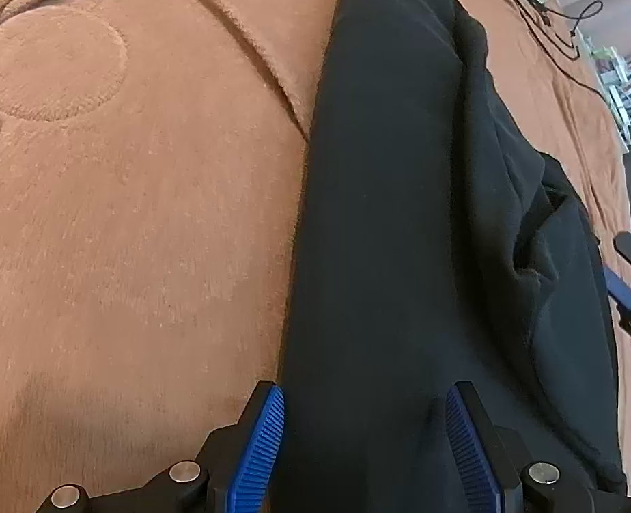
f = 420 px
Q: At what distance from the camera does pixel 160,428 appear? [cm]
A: 9.8 cm.
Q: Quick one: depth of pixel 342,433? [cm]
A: 11.4 cm.
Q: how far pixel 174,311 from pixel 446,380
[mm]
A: 91 mm.
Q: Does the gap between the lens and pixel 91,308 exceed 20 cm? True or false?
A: False.
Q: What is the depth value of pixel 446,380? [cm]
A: 13.5 cm.
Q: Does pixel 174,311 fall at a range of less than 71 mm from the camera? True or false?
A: False.
